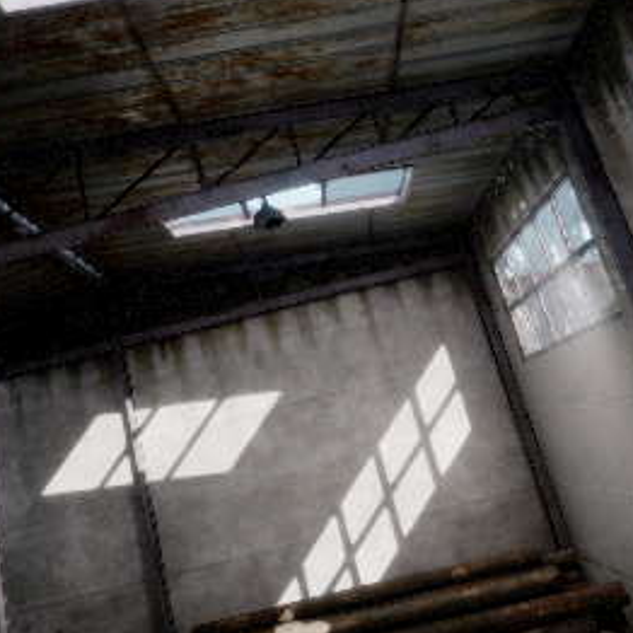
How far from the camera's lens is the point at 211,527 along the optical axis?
54.6 ft

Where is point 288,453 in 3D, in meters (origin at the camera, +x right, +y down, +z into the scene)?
(-0.65, 2.74, 16.84)

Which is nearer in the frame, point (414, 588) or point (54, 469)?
point (414, 588)

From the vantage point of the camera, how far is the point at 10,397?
675 inches

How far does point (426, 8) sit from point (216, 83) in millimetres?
2527

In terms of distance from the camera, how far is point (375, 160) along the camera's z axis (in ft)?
31.3

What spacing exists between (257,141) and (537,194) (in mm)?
4430

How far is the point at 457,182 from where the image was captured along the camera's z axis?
45.7 feet

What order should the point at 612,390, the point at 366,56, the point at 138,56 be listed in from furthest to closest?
the point at 612,390
the point at 366,56
the point at 138,56

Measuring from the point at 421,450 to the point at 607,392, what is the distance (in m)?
5.67

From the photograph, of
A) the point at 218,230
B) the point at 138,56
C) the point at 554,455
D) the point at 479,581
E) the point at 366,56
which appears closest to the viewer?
the point at 138,56

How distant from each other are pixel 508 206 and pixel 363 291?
14.9 feet

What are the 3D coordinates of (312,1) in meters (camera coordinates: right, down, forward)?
(-0.03, -3.13, 7.32)

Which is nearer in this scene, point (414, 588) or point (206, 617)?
point (414, 588)

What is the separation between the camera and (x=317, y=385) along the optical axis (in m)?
17.0

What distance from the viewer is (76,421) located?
17.0 meters

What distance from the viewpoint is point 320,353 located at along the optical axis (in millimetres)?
17156

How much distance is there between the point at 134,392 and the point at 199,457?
6.56ft

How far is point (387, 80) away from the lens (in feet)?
30.8

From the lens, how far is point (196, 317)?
1715 cm

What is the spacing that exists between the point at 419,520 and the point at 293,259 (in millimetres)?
5893

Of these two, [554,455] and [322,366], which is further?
[322,366]

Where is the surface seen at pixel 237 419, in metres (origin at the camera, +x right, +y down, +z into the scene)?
(-1.74, 2.10, 16.97)
